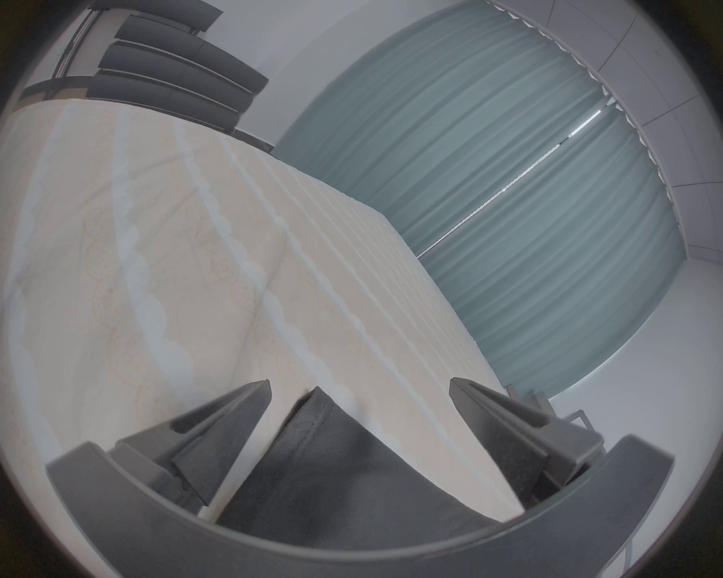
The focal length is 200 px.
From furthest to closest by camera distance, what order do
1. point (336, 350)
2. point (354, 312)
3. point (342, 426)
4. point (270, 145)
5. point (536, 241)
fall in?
1. point (270, 145)
2. point (536, 241)
3. point (354, 312)
4. point (336, 350)
5. point (342, 426)

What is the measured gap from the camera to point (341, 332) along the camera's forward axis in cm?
17.6

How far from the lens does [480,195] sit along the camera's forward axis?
1.083m

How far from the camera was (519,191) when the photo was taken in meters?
0.977

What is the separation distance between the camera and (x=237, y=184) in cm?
18.3

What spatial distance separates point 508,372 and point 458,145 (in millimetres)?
1721

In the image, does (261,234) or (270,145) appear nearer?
(261,234)

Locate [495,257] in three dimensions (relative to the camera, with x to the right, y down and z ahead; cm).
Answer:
(88.8, -20.9, 112.7)

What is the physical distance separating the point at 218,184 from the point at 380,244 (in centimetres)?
42.9

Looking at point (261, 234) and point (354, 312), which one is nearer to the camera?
point (261, 234)

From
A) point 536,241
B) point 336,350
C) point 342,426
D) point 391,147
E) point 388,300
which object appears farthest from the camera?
point 391,147

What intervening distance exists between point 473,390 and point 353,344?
0.392ft

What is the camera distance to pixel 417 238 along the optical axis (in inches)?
50.38

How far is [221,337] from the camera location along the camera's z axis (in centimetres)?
9.1

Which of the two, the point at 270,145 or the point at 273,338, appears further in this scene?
the point at 270,145

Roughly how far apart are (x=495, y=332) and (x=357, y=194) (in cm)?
142.9

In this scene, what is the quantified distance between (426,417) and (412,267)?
1.916ft

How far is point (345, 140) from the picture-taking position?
1335 millimetres

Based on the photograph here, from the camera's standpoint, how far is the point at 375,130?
123.4 centimetres

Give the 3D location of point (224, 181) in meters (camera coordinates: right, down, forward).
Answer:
(-0.146, -0.115, 0.167)

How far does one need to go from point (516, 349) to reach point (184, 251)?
5.719ft

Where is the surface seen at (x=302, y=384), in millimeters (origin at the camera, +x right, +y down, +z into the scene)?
(-37, 60, 113)

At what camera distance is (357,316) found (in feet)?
0.698
